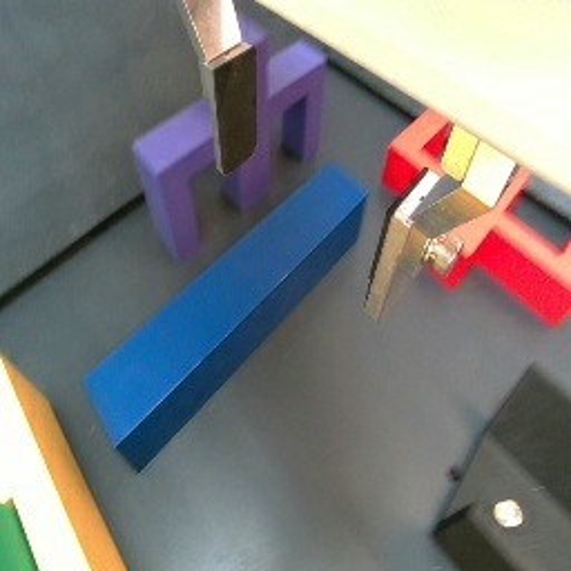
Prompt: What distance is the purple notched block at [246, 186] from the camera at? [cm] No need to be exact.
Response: about 28 centimeters

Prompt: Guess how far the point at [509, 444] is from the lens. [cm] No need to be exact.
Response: about 20 centimeters

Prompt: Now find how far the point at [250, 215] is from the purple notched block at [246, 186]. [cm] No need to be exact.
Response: about 2 centimeters

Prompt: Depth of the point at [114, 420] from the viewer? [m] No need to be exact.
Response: about 0.17 meters

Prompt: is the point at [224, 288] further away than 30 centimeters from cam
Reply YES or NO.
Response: NO

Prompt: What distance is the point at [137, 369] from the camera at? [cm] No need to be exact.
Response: about 19 centimeters

